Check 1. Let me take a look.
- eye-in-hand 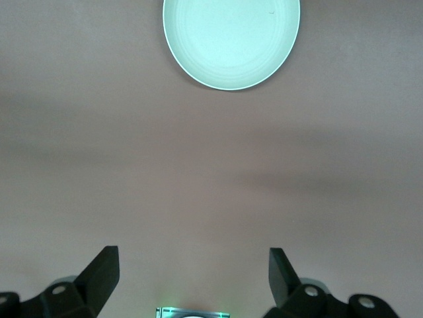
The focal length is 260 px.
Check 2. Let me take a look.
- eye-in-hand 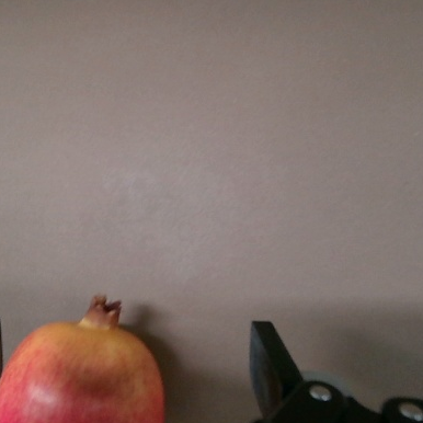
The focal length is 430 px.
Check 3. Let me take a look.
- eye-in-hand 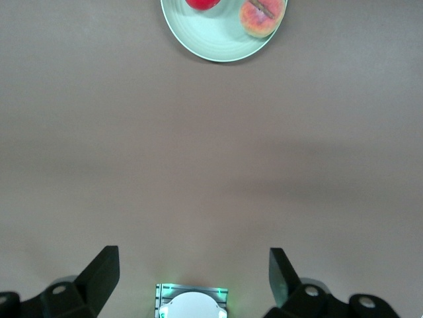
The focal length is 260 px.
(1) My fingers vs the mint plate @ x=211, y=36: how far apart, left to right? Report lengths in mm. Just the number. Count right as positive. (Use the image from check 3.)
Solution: +12
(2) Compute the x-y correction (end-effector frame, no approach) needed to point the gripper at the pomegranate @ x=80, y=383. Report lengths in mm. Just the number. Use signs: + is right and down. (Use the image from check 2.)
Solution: (-20, +23)
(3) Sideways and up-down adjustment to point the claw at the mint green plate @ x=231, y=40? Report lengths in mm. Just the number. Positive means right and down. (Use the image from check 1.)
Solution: (+45, -235)
